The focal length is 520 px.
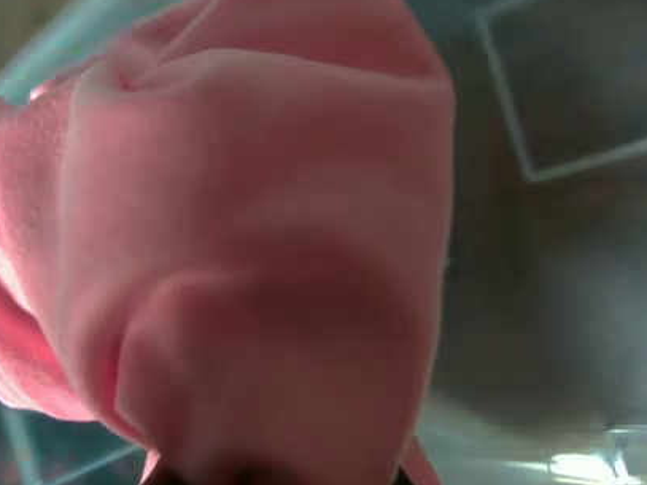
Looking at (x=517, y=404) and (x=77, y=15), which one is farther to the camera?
(x=77, y=15)

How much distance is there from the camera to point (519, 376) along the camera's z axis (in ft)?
0.724

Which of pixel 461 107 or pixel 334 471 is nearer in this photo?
pixel 334 471

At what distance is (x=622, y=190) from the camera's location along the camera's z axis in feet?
0.641

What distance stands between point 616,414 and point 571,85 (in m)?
0.126

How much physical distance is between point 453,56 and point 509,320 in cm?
11.1

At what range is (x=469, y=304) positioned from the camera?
22.7cm

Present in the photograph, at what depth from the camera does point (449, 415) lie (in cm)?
24.0

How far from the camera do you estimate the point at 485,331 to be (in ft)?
0.740

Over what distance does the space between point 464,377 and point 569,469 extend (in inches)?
2.07

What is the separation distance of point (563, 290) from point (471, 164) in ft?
0.200

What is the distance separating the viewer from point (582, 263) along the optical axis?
204 millimetres

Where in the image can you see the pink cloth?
(237,255)

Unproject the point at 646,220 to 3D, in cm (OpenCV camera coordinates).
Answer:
(11.5, -0.8, 19.4)

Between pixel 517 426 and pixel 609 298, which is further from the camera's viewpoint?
pixel 517 426

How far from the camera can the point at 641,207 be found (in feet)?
0.636

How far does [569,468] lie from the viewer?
0.219 metres

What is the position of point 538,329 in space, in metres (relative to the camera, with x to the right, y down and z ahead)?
(0.086, 0.035, 0.215)
